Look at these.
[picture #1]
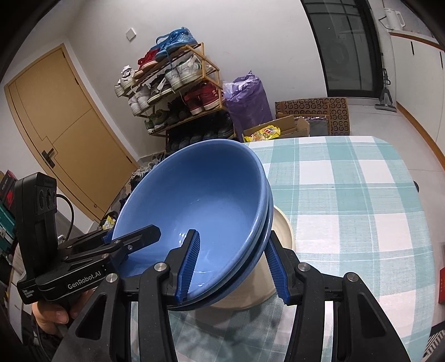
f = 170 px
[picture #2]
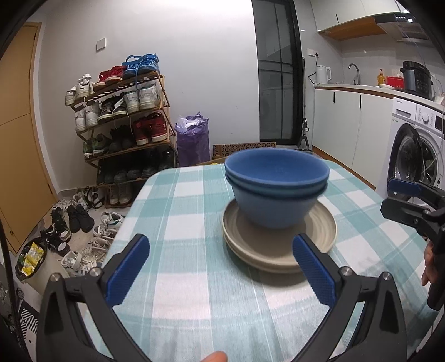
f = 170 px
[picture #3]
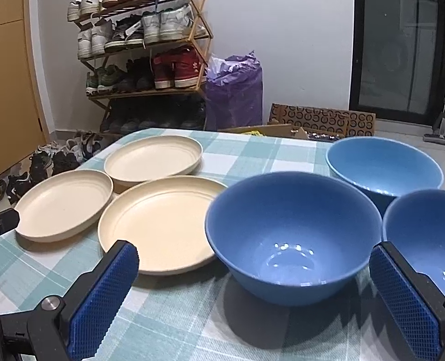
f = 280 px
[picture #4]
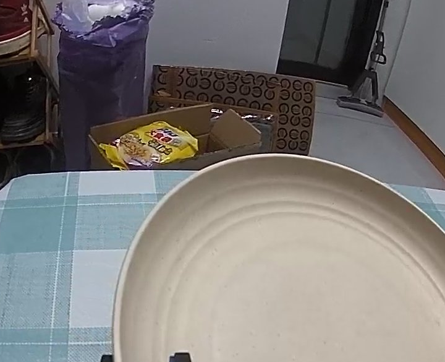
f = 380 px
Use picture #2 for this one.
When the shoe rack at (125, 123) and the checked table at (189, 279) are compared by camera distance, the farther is the shoe rack.
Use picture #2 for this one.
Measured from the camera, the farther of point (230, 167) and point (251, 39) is point (251, 39).
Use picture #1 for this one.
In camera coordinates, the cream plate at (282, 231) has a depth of 0.262 meters.
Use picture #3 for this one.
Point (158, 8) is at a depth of 1.079 meters.
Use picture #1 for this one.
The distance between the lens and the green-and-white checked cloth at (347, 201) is 0.269 meters.
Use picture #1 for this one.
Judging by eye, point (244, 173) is 0.167 meters from the camera.
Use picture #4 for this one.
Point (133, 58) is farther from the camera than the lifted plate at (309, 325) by 0.603 meters.
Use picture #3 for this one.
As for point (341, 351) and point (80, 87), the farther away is point (80, 87).
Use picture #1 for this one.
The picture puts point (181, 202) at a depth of 0.218 meters.
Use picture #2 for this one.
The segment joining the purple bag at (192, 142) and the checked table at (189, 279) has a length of 0.795 meters.
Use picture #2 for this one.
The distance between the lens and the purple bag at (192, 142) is 0.914 meters.
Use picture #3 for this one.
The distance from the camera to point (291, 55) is 1.151 meters.
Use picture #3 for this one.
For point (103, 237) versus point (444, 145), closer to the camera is point (103, 237).
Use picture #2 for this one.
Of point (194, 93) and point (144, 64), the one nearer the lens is point (144, 64).
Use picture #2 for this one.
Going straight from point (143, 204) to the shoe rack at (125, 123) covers 0.915 meters.
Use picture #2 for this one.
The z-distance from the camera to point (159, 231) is 0.308 meters.
